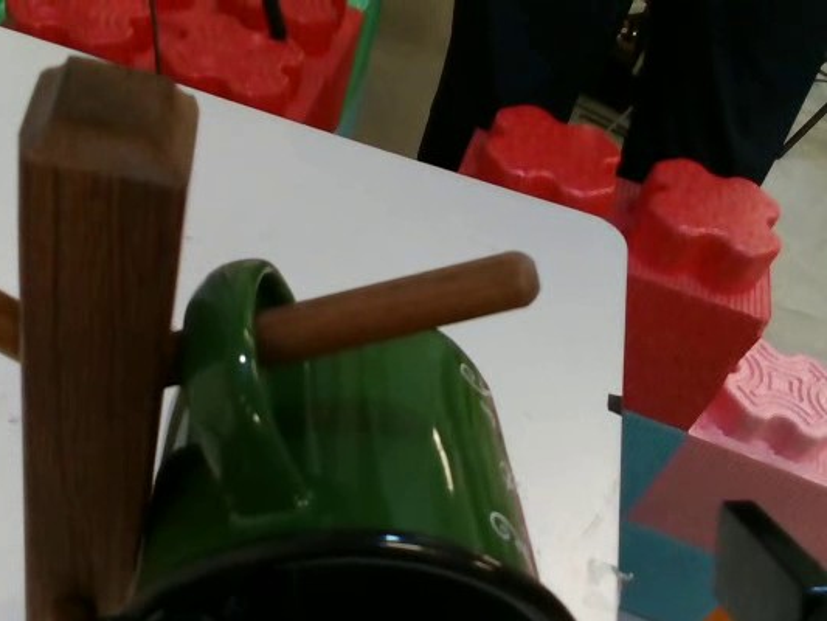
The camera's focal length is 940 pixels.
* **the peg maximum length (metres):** 0.045
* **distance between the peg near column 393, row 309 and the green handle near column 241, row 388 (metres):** 0.027
